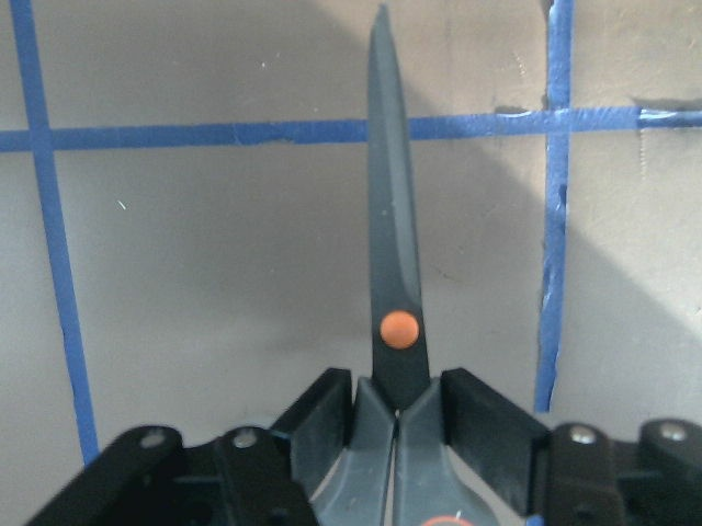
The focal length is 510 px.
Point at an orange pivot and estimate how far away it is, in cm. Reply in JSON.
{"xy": [398, 326], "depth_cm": 14.1}
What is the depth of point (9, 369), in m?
0.266
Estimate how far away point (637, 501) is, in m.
0.100
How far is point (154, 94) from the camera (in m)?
0.233
